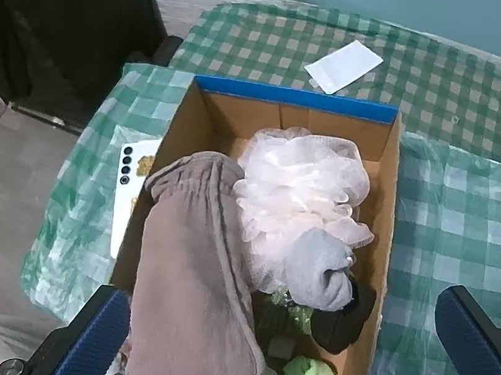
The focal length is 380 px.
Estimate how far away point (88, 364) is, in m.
0.080
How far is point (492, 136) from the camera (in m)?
0.861
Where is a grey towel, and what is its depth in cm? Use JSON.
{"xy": [193, 276], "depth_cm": 27.7}
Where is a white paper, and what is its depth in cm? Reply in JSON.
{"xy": [343, 66], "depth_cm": 96.5}
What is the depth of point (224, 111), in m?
0.439
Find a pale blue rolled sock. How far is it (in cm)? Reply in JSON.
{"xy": [319, 267], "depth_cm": 26.6}
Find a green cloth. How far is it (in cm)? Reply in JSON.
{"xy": [301, 371], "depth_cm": 33.0}
